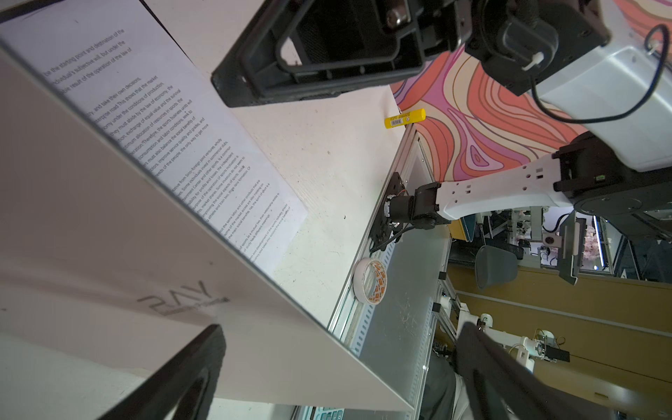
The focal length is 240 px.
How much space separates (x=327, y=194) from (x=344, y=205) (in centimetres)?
5.3

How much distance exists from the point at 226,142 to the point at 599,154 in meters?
0.460

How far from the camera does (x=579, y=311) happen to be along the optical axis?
190.0 cm

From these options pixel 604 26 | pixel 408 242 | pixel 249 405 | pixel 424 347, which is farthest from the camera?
pixel 424 347

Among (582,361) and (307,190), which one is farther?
(582,361)

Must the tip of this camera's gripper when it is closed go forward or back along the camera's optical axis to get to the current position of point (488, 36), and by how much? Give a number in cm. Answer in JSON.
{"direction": "forward", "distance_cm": 8.1}

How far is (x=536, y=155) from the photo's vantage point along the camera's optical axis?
0.659m

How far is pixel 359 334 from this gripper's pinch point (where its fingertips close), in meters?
0.457

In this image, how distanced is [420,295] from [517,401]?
757 millimetres

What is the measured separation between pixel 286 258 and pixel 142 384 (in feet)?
0.975

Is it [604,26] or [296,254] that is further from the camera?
[296,254]

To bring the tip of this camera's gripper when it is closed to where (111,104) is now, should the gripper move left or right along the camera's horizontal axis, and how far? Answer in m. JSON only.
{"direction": "left", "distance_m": 0.203}

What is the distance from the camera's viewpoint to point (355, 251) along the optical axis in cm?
49.7

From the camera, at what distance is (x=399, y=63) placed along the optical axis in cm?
11.6

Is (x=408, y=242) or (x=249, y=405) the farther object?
(x=408, y=242)

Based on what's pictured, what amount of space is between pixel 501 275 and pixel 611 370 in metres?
0.823

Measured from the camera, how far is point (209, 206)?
0.903 feet

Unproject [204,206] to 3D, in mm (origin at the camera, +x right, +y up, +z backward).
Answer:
(-153, 0, -271)

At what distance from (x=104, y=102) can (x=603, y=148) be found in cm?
53.9

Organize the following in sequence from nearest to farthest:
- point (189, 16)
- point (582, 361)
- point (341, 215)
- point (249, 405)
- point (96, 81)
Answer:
point (96, 81) → point (189, 16) → point (249, 405) → point (341, 215) → point (582, 361)

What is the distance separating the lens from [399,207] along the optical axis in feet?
1.795

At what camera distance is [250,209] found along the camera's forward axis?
0.315m

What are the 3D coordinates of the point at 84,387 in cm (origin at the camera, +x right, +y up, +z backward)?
(-21.1, -14.1, -19.6)

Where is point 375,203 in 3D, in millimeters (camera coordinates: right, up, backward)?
(92, 7, -561)

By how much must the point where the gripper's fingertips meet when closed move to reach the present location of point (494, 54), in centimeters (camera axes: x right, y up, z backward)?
(12.3, 16.1, -8.8)

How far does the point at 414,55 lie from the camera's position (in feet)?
0.374

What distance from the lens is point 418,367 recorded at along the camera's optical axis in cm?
73.7
